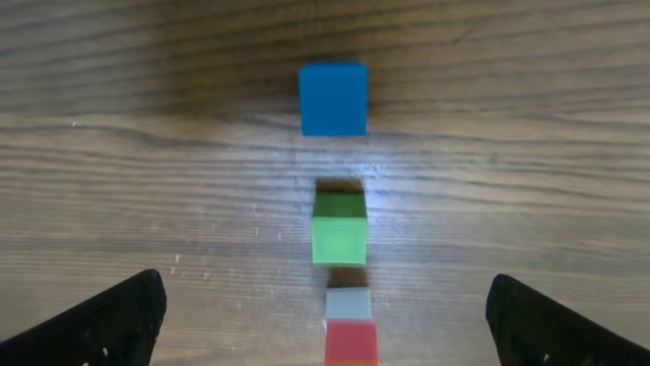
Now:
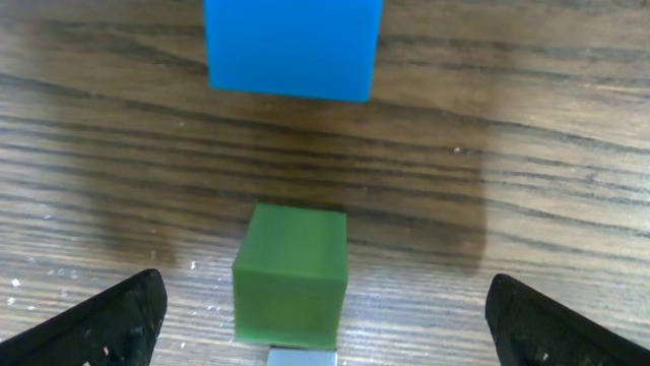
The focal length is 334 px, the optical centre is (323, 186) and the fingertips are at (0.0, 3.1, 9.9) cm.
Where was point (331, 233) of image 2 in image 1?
[357, 202]
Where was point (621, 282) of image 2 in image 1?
[528, 219]
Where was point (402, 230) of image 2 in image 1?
[396, 199]
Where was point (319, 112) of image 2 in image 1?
[345, 141]
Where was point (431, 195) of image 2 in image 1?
[408, 178]
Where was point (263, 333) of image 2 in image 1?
[327, 257]
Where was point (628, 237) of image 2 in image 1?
[525, 191]
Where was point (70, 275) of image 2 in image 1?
[208, 248]
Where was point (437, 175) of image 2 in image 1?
[409, 167]
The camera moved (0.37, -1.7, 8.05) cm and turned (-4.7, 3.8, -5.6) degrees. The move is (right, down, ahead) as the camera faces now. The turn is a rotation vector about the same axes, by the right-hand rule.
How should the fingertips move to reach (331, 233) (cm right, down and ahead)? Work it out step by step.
In image 1: (357, 202)
Lens distortion: small
Without the rotation = (357, 202) rotated by (4.7, -3.8, 5.6) degrees = (334, 177)
Parallax in y = 177 − 233 = -56 px
Pixels from centre = 177 − 186 = -9 px
Depth = (focal length × move down − pixels from centre × move ahead) ÷ parallax = (334 × (-1.7) − (-9) × 8.05) ÷ (-56) = (-567.8 − (-72.45)) ÷ (-56) = -495.35 ÷ (-56) = 8.8 cm
Right of the camera = (x − centre x) × depth ÷ focal length = (331 − 323) × 8.8 ÷ 334 = 0.2 cm
Down from the camera = (y − centre y) × depth ÷ focal length = (233 − 186) × 8.8 ÷ 334 = 1.2 cm
From the fingertips = (right, down, depth) − fingertips = (0.2, 1.2, 8.8) − (0.0, 3.1, 9.9) = (0.2, -1.9, -1.1) cm
If I closed now, would that point be between the fingertips? no
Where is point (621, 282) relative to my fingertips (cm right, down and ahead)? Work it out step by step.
In image 1: (528, 219)
Lens distortion: small
Without the rotation = (528, 219) rotated by (4.7, -3.8, 5.6) degrees = (495, 209)
Parallax in x = 495 − 621 = -126 px
Pixels from centre = 495 − 323 = 172 px
Depth = (focal length × move right − pixels from centre × move ahead) ÷ parallax = (334 × 0.37 − 172 × 8.05) ÷ (-126) = (123.58 − 1384.6) ÷ (-126) = -1261.02 ÷ (-126) = 10.0 cm
Right of the camera = (x − centre x) × depth ÷ focal length = (621 − 323) × 10.0 ÷ 334 = 8.9 cm
Down from the camera = (y − centre y) × depth ÷ focal length = (282 − 186) × 10.0 ÷ 334 = 2.9 cm
From the fingertips = (right, down, depth) − fingertips = (8.9, 2.9, 10.0) − (0.0, 3.1, 9.9) = (8.9, -0.2, 0.1) cm
If I closed now, would that point be between the fingertips? no
